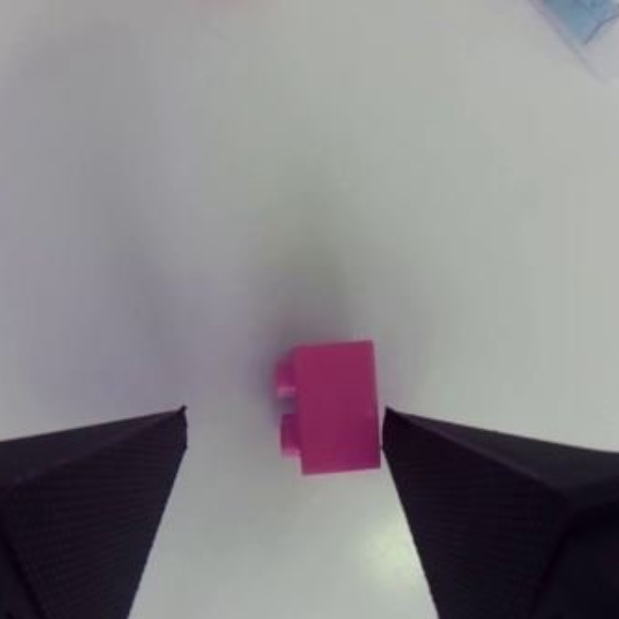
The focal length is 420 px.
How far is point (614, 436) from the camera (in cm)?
12.6
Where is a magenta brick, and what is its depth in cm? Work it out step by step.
Location: (329, 407)
Edges: (322, 344), (333, 471)
Apparent size = √((333 - 322)² + (471 - 344)²) = 127 px
Actual size ≈ 3.1 cm
Depth = focal length · actual size / apparent size = 420 · 3.1 / 127 = 10.3 cm
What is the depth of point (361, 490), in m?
0.124
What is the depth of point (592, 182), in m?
0.136
